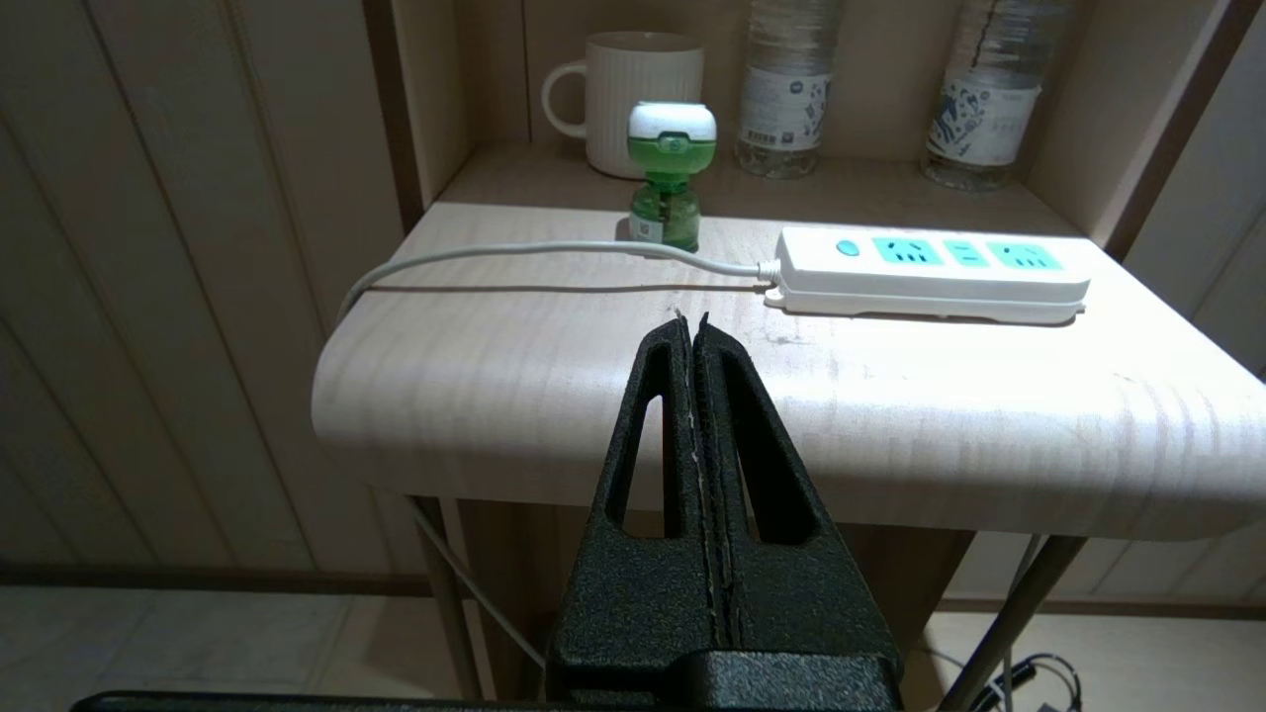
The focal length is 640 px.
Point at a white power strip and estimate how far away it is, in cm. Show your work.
Position in the image: (859, 270)
Edge pixels: (781, 267), (1089, 281)
Apparent size = sqrt((1089 - 781)**2 + (281 - 267)**2) = 308 px
True size ~ 15.1 cm
Depth = focal length * true size / apparent size = 640 * 15.1 / 308 = 31.4 cm
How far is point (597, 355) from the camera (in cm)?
29.5
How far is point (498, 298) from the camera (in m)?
0.330
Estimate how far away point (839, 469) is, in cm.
27.1
